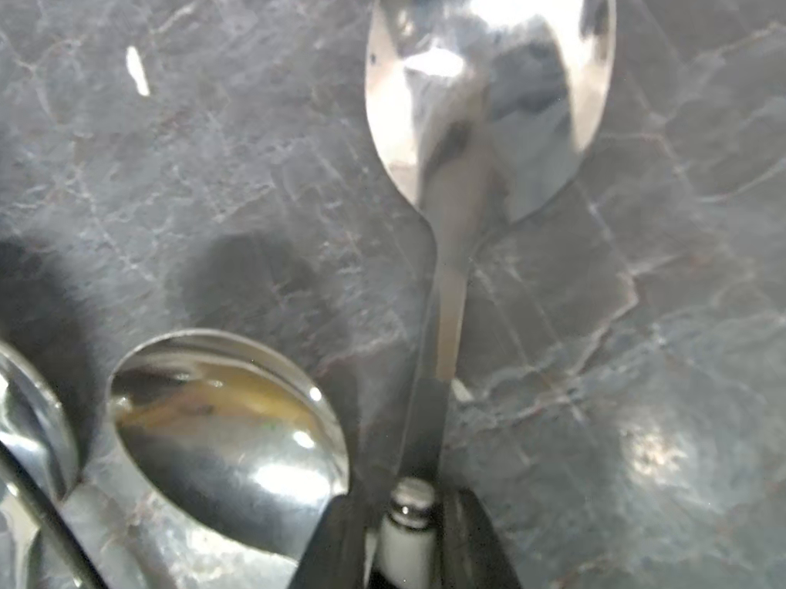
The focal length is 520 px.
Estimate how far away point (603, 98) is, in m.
0.084
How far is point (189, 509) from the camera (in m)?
0.100
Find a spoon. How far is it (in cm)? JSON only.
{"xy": [492, 15], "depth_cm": 8.1}
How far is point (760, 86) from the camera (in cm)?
8.2
